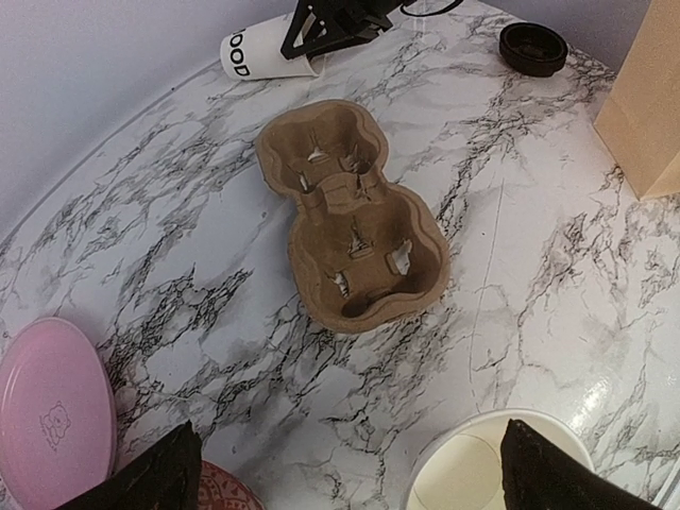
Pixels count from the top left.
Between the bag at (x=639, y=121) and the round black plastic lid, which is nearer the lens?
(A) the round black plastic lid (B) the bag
(B) the bag
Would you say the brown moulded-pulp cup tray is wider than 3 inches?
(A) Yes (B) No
(A) Yes
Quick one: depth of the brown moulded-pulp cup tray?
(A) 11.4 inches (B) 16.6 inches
(A) 11.4 inches
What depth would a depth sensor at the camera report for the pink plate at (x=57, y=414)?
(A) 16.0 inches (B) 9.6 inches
(B) 9.6 inches
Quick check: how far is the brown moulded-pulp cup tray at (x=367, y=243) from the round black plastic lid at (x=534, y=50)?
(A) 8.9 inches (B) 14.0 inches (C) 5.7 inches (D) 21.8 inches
(B) 14.0 inches
